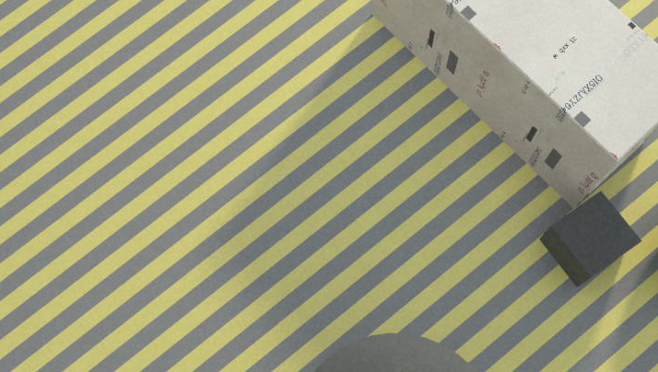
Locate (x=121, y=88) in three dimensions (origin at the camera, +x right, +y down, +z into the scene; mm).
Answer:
(-128, -60, 570)

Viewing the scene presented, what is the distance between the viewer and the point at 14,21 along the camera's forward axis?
584 millimetres

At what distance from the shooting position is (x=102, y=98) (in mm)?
568

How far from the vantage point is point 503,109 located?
0.52 meters

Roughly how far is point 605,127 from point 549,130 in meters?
0.04

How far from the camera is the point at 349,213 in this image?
1.787 feet

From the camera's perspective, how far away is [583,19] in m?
0.47

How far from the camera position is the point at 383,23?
1.878 ft

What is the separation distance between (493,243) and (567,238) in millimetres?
49

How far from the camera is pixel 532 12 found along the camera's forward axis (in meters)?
0.47

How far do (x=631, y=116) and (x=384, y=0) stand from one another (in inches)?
6.42

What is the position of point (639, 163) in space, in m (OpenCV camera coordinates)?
(0.182, -0.013, 0.548)

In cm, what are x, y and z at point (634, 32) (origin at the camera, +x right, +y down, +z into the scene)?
(15.3, -7.7, 46.8)

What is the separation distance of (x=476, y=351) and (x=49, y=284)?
24.9 centimetres

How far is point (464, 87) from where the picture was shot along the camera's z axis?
1.780 feet

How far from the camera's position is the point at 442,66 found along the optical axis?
54.5 centimetres

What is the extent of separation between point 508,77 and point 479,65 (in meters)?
0.02
